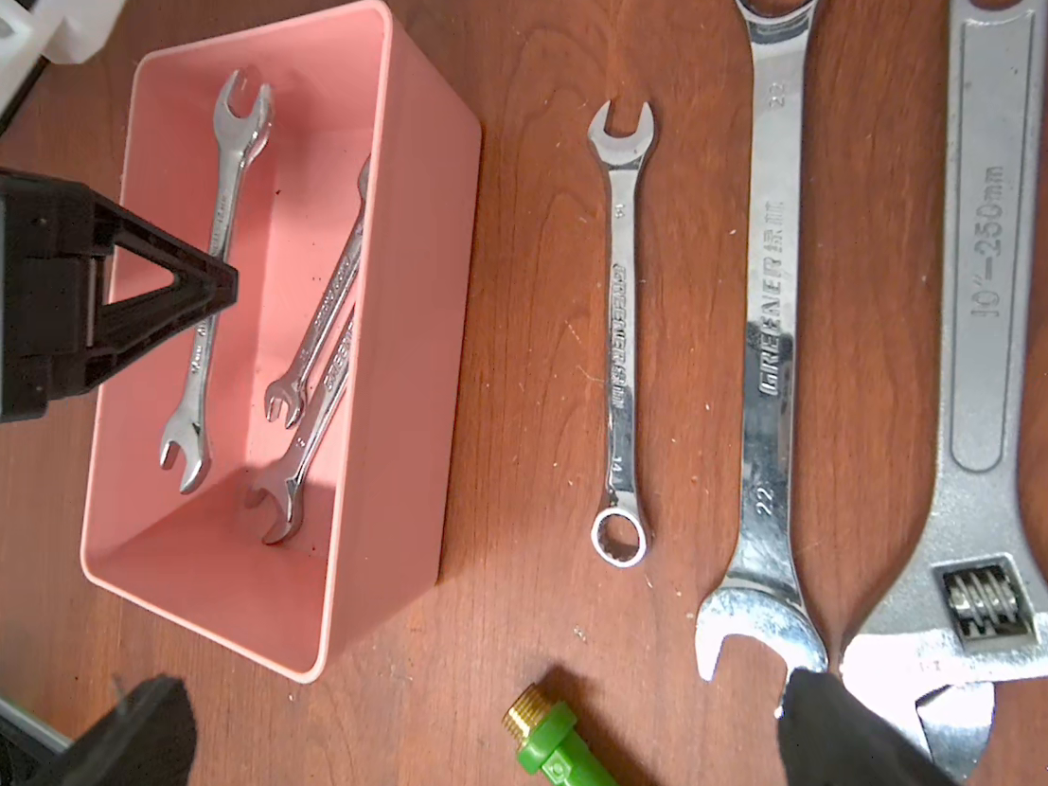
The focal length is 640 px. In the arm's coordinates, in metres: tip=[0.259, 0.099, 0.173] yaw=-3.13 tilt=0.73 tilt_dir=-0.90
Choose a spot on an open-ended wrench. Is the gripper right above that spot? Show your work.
Open-ended wrench: at (224, 189)
Going straight down, the gripper lands at: (710, 539)
Error right in the picture: about -0.207 m
Error up in the picture: about 0.140 m
Picture right, in the arm's axes = (cos(yaw), sin(yaw)) = (cos(-3.13), sin(-3.13)) = (-1.000, -0.012)
Picture up, in the arm's axes = (-sin(yaw), cos(yaw)) = (0.012, -1.000)
Move = error right * picture right + error up * picture up = -0.207 * (-1.000, -0.012) + 0.140 * (0.012, -1.000) = (0.209, -0.138) m
Target = tip + move = (0.259, 0.099) + (0.209, -0.138) = (0.468, -0.039) m
Distance to move = sqrt(0.209^2 + (-0.138)^2) = 0.250 m
Lined up (within 0.02 m)? 0.250 >= 0.02, so no
